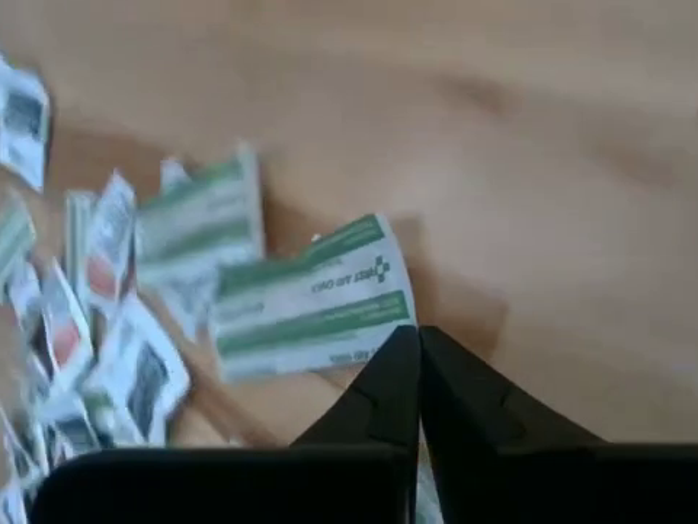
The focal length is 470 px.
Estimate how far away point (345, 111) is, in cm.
12.5
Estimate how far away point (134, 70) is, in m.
0.19
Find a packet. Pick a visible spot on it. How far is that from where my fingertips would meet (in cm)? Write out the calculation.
Where the fingertips would meet: at (422, 342), depth ~ 10.9 cm
Packet: at (309, 310), depth ~ 13.5 cm
Forward = object depth - fingertip depth = 13.5 - 10.9 = 2.6 cm
Right of the fingertips ~ -3.0 cm
Down from the fingertips ~ -0.5 cm
Straight-line distance = sqrt(forward**2 + right**2 + down**2) = sqrt(2.6**2 + (-3.0)**2 + (-0.5)**2) = 4.0 cm
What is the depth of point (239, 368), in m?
0.15
